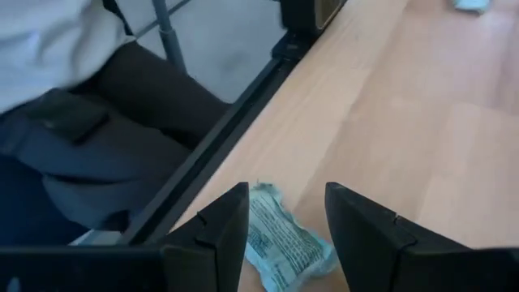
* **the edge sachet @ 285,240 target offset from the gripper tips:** 0.000 m left / 0.019 m down / 0.008 m back
